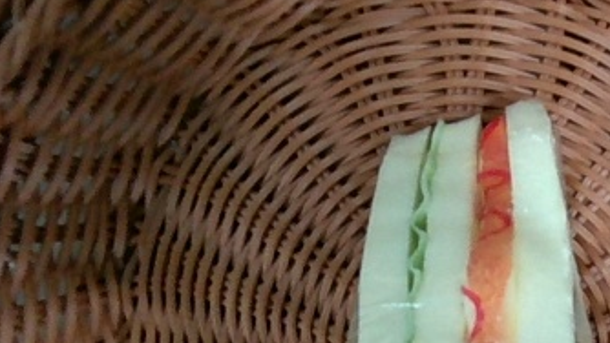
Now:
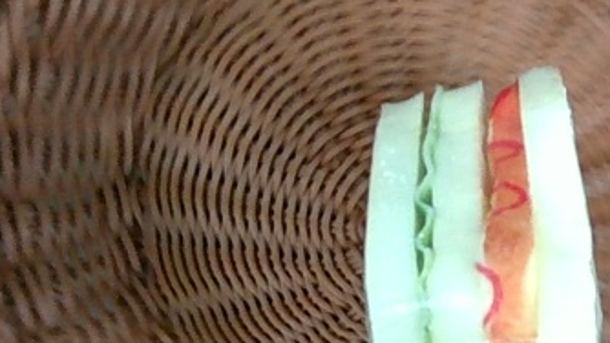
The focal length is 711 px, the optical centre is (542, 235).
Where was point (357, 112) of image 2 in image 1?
hidden
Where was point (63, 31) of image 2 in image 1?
out of view
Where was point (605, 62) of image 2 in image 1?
out of view
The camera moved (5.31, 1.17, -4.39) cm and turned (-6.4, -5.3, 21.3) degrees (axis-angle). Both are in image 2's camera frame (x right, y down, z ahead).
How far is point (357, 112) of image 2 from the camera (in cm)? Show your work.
Same point in image 1: hidden, so can't triangulate
Depth ≈ 25.9 cm
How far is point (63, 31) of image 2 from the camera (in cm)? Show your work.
Same point in image 1: out of view, so can't triangulate
Depth ≈ 21.9 cm
